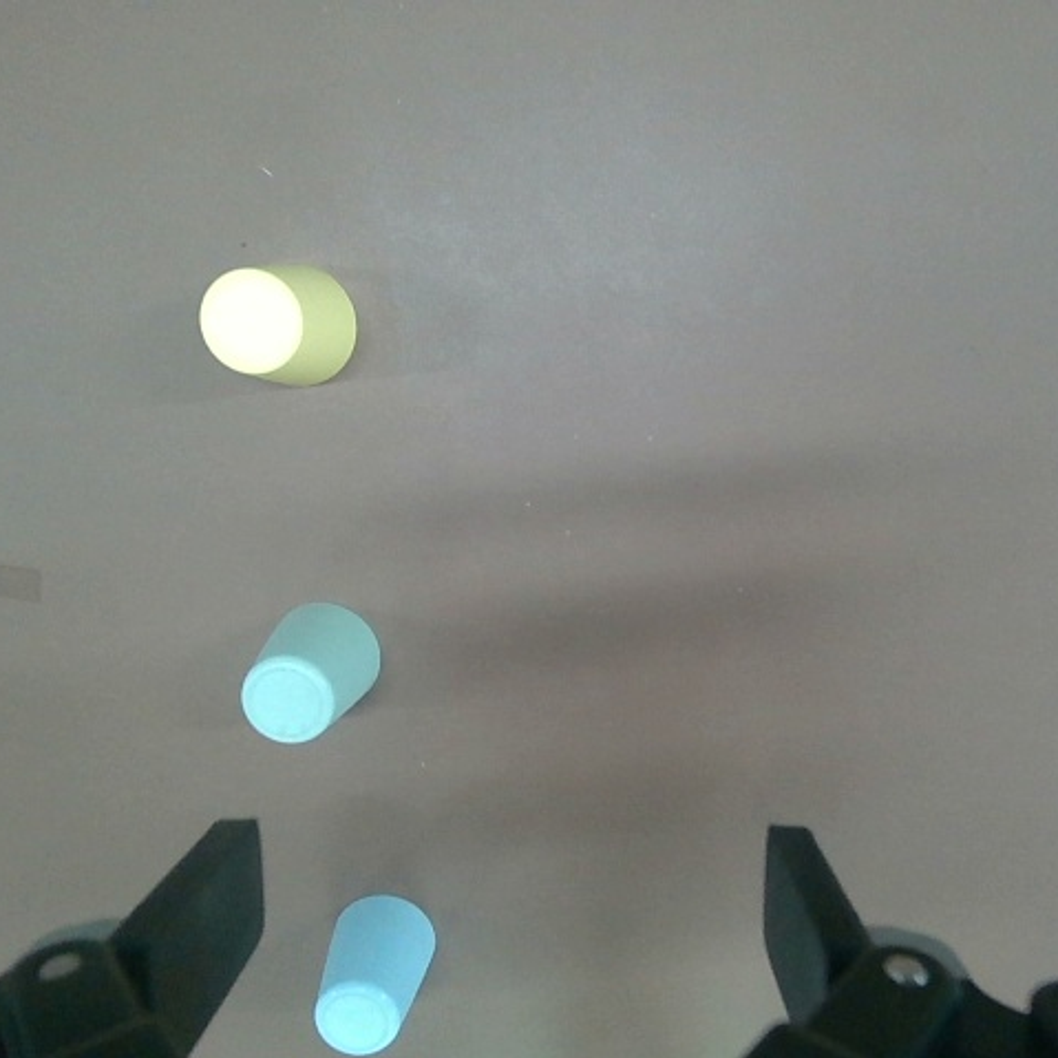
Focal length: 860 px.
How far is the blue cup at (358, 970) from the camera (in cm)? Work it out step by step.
Actual size ~ 6.6 cm
Endpoints: (326, 960), (418, 991)
Size in the image = sqrt((418 - 326)**2 + (991 - 960)**2) = 97 px
Distance from the camera = focal length * actual size / size in the image = 860 * 6.6 / 97 = 58.5 cm
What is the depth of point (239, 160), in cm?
52.4
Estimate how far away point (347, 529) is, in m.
0.57
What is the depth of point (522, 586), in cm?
57.9
